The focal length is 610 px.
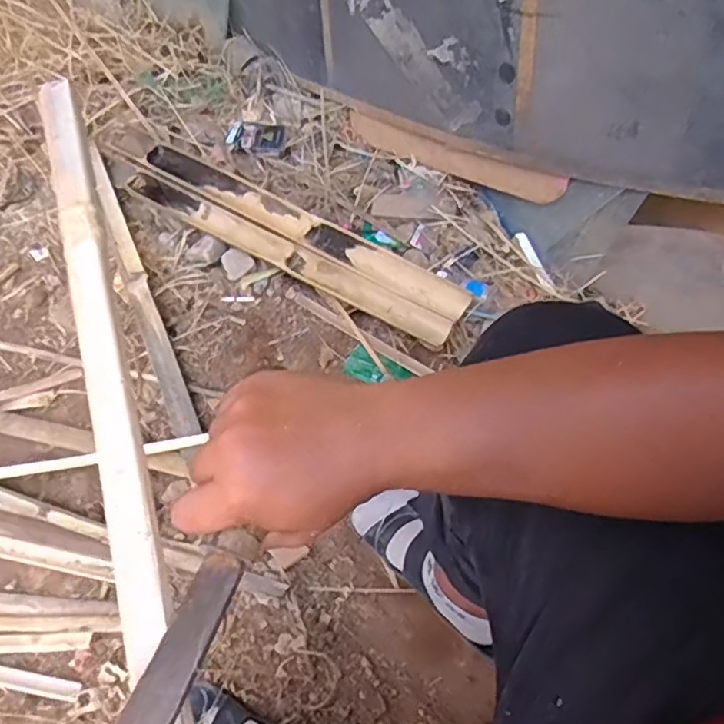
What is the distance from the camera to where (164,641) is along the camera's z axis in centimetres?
31.6

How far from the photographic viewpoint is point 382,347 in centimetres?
95.0

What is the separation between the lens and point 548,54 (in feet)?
2.58

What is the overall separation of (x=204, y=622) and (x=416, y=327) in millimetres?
659

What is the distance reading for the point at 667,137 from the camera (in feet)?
2.52

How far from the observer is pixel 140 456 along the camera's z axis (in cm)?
35.4

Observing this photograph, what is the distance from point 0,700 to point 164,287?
0.62 m

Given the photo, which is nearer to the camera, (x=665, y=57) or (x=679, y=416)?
(x=679, y=416)

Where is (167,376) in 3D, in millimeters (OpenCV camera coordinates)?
(-292, 23, 923)

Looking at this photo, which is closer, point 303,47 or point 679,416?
point 679,416

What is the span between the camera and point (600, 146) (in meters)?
0.81

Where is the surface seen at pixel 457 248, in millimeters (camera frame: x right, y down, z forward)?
(157, -186, 1009)

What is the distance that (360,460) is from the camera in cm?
33.0

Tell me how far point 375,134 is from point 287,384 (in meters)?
0.88

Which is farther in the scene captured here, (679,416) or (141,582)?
(141,582)

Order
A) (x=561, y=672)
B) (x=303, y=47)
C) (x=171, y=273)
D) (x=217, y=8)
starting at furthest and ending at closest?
1. (x=217, y=8)
2. (x=303, y=47)
3. (x=171, y=273)
4. (x=561, y=672)

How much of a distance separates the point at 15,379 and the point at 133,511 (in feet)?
2.61

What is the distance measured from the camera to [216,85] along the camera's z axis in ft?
4.12

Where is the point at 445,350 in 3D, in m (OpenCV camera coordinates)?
(0.129, -0.018, 0.952)

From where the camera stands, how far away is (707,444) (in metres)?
0.29

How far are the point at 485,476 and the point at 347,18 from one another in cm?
96.2

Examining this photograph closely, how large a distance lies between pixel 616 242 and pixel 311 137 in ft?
1.94

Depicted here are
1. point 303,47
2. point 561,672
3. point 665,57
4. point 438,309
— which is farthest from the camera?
point 303,47
